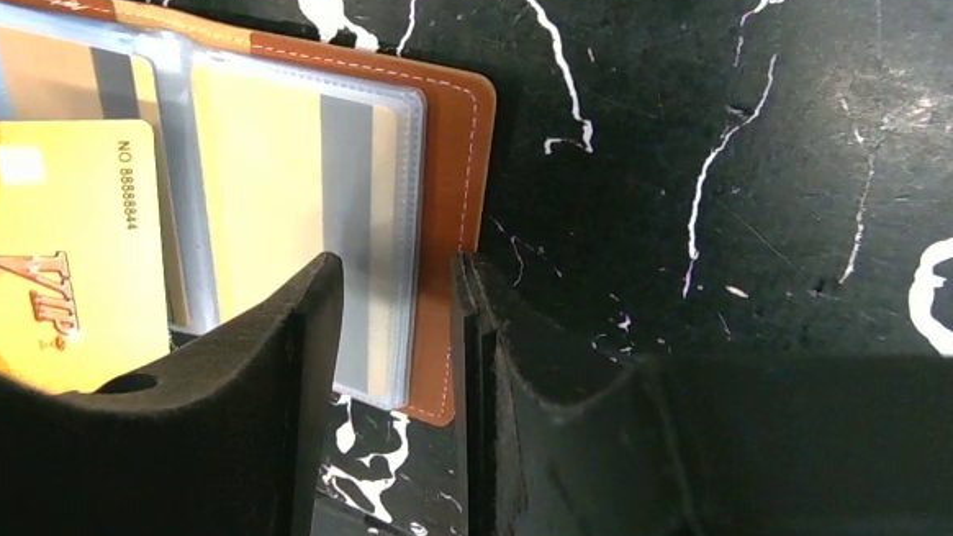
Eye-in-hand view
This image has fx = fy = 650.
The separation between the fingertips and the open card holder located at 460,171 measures 1.1 inches.
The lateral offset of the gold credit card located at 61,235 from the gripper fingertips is 3.2 inches to the left.
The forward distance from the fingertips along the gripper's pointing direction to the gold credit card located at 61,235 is 0.4 inches.
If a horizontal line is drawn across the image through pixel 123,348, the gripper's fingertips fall above it.
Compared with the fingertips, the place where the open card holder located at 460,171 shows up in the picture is higher.
